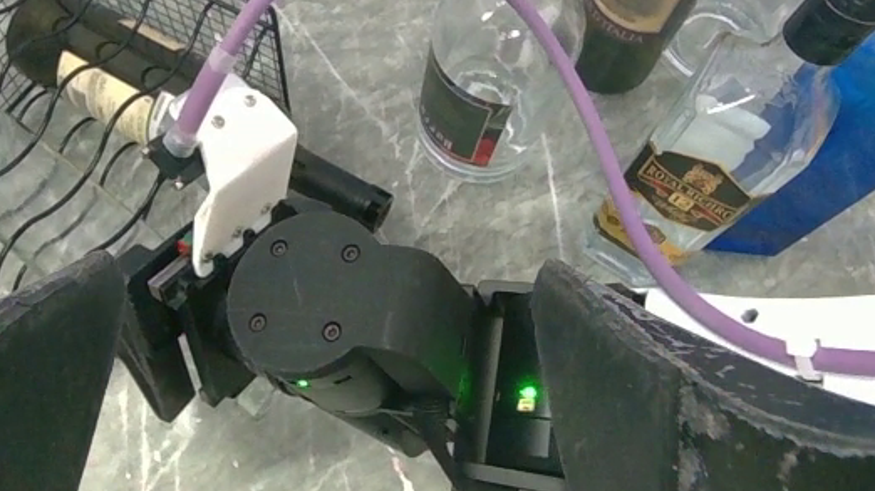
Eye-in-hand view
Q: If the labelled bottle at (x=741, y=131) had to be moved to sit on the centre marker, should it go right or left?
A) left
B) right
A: A
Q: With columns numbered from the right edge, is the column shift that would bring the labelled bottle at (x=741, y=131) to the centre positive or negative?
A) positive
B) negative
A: A
